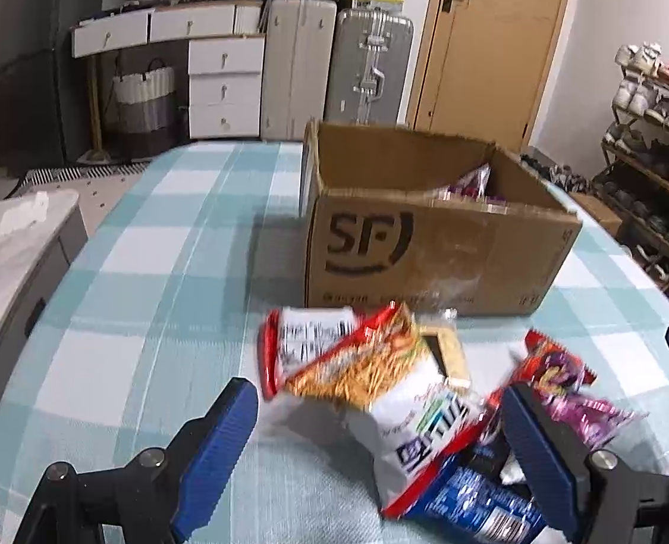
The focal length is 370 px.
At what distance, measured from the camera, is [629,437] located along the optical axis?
189mm

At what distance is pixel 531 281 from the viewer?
264 mm

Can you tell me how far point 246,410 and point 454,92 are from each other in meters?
2.403

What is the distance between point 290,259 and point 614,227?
60.76 inches

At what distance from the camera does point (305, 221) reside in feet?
0.864

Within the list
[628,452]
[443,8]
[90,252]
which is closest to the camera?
[628,452]

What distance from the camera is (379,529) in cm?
15.3

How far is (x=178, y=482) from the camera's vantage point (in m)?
0.059

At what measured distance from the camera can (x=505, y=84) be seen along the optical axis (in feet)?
6.610

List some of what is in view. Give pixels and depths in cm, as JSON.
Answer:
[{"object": "cardboard box", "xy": [425, 257], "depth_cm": 24.1}, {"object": "checked tablecloth", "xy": [151, 281], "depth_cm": 28.9}]

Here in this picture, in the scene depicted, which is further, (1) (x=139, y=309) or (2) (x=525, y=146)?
(2) (x=525, y=146)

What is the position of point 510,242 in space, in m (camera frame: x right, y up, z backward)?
(0.124, 0.022, -0.238)

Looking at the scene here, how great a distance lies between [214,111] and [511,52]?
184.8cm

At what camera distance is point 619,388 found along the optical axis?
0.227 meters

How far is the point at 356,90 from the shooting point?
1534 mm

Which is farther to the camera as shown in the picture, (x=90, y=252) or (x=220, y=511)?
(x=90, y=252)

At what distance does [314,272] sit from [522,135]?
8.563 feet

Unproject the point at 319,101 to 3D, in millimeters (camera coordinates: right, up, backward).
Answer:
(-88, 787, -1569)
